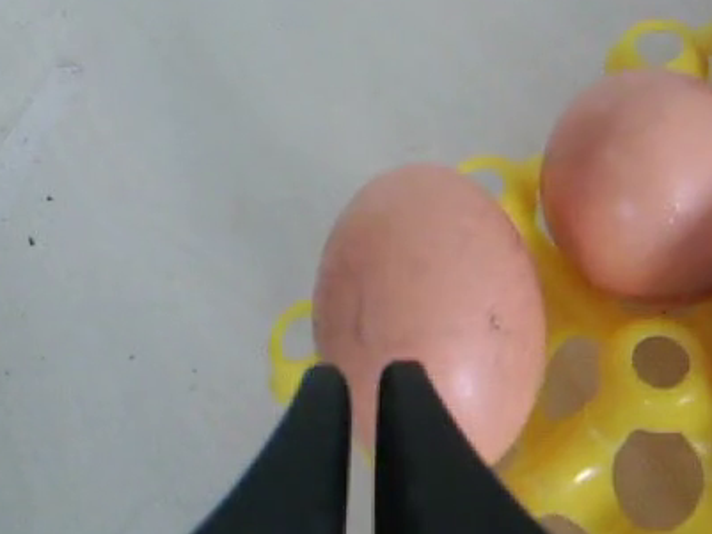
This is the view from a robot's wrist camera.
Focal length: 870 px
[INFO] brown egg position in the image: (x=423, y=291)
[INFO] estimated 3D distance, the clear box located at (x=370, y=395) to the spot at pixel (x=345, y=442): no clear box in view
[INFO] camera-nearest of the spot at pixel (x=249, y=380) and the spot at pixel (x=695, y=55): the spot at pixel (x=695, y=55)
